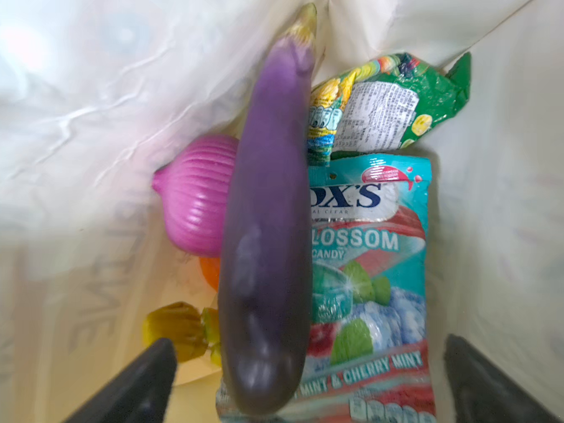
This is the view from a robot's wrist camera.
Query: Going straight to the teal packet @ (368, 272) from the purple eggplant, does the wrist move toward the image's left or right side?
Result: right
Query: Seen from in front of a backlit sign showing this photo, does the green-yellow packet @ (385, 111) appear to the left or right of the purple onion?
Result: right
Query: If you cut the photo in half but wanted to keep the teal packet @ (368, 272), which half would you throw away, left or right?
Result: left
Query: To pan the camera from the green-yellow packet @ (385, 111) toward the purple onion, which way should it not turn, right or left?
Result: right
